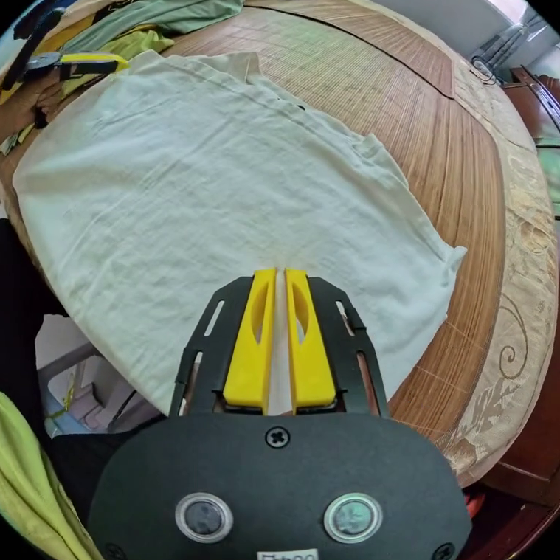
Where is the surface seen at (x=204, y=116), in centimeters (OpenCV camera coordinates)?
(-8.9, -19.2, 18.7)

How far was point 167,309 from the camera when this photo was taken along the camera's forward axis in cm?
16.4

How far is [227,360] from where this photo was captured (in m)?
0.070

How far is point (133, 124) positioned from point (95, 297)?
0.711 ft

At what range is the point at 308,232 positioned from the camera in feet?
0.610

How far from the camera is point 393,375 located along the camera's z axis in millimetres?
170

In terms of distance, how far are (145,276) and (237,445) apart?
0.562 ft

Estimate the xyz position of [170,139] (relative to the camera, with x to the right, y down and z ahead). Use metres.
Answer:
(-0.123, -0.157, 0.180)

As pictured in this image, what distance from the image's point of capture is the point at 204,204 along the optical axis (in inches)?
7.01

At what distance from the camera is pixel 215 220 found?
0.178 m

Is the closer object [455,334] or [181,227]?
[181,227]

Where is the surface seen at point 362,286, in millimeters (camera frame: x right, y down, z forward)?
(77, 6, 184)

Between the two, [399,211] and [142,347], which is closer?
[142,347]

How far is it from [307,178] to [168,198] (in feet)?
0.457

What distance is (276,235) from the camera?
0.183 metres

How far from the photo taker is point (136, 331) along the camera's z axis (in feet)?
0.519

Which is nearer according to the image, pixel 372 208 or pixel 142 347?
pixel 142 347

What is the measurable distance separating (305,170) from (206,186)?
100 mm

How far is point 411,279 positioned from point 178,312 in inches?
9.10

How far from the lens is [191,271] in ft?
0.559

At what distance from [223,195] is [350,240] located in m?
0.128
